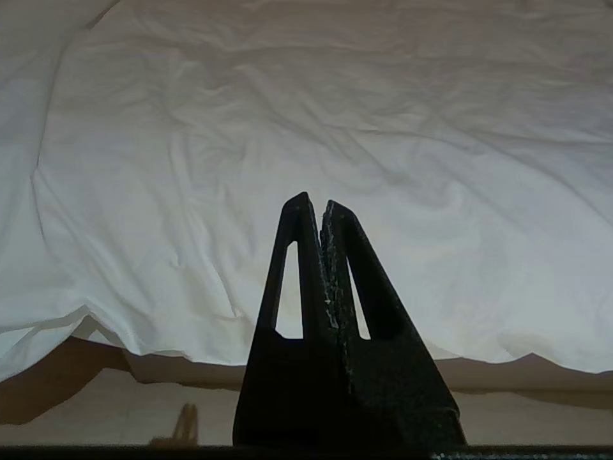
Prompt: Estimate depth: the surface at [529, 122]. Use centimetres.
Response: Relative to the camera, the surface at [529, 122] sits at a depth of 53.6 centimetres.

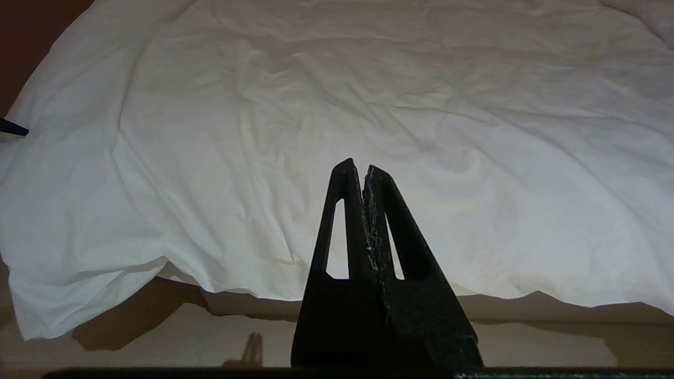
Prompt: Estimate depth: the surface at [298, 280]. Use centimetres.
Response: Relative to the camera, the surface at [298, 280] sits at a depth of 51.4 centimetres.

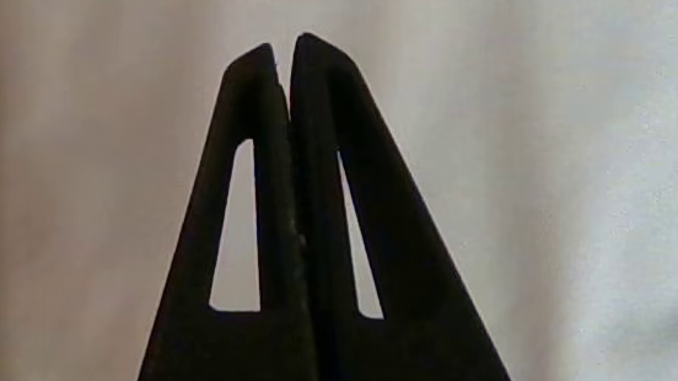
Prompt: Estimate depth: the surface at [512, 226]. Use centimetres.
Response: Relative to the camera, the surface at [512, 226] sits at a depth of 19.9 centimetres.

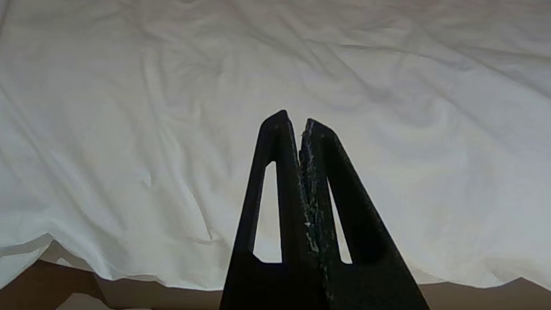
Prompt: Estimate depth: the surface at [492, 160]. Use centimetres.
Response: Relative to the camera, the surface at [492, 160] sits at a depth of 45.2 centimetres.

